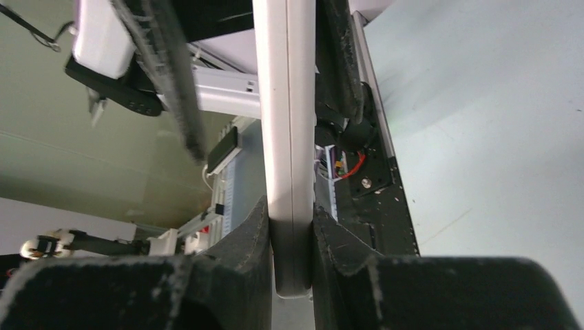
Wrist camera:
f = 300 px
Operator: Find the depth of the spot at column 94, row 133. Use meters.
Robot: 1.33
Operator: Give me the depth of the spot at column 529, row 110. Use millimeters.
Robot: 319
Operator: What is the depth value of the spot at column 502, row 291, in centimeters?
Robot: 3
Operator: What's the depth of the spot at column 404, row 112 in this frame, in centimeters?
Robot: 45
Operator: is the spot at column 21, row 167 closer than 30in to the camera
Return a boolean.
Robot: False
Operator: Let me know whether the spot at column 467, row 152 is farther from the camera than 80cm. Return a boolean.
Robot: False
